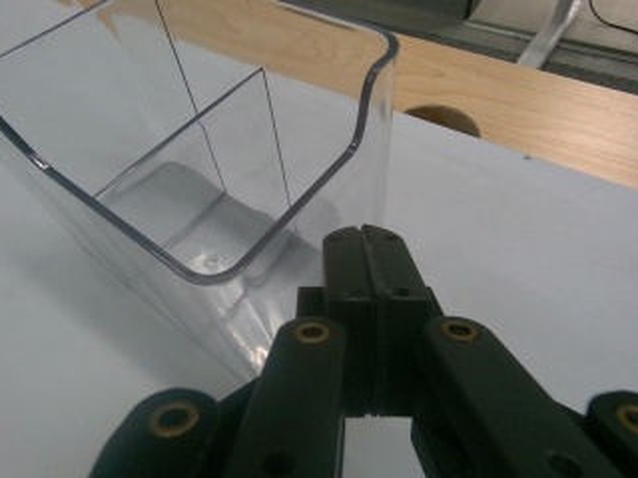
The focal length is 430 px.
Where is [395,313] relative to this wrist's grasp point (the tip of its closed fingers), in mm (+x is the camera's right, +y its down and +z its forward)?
(5, 7, -35)

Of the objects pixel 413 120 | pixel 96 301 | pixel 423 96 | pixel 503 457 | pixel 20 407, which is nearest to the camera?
pixel 503 457

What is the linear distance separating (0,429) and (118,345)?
0.04 m

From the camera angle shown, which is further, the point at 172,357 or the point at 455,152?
the point at 455,152

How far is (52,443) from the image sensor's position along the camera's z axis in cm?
14.4

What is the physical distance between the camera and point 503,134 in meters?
0.24

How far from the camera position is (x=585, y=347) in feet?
0.49

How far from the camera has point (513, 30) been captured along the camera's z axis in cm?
131.8

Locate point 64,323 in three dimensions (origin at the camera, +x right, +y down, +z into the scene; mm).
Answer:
(-100, 33, 170)

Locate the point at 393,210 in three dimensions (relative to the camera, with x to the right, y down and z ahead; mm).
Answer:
(33, -13, 190)

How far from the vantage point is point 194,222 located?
0.648ft

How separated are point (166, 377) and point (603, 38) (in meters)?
1.60

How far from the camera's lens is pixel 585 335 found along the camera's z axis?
15.2cm

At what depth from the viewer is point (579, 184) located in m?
0.19

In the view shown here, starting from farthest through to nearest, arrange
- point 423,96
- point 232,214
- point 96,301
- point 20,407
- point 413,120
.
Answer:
point 423,96
point 413,120
point 232,214
point 96,301
point 20,407

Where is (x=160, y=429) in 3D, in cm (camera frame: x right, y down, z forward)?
(-2.0, 2.4, 5.5)

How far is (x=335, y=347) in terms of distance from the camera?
0.223 feet

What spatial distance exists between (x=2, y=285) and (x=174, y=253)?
2.86 inches

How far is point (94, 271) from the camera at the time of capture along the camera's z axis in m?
0.18

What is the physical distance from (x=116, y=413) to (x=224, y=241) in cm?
7.8

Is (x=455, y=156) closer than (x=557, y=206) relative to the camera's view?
No

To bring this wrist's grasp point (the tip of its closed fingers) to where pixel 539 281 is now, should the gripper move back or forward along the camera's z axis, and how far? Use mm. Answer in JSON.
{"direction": "forward", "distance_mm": 54}

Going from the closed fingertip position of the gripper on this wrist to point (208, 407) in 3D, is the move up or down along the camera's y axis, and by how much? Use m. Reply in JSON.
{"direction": "down", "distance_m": 0.016}

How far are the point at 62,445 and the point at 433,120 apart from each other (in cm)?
23.2

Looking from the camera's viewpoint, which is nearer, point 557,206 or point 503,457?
point 503,457

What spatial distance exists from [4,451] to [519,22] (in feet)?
5.17

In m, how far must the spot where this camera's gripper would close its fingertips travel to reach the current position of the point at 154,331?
0.09
